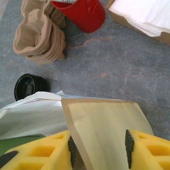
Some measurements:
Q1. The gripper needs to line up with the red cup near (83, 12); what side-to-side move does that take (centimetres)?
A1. Around 4.0 centimetres to the left.

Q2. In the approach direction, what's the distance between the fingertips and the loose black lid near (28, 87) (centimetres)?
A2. 29.9 centimetres along the approach axis.

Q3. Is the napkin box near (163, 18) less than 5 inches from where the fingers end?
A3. No.

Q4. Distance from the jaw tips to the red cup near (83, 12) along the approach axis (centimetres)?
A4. 28.7 centimetres along the approach axis.

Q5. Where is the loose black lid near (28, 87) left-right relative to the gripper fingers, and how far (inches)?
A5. About 8.5 inches to the left.

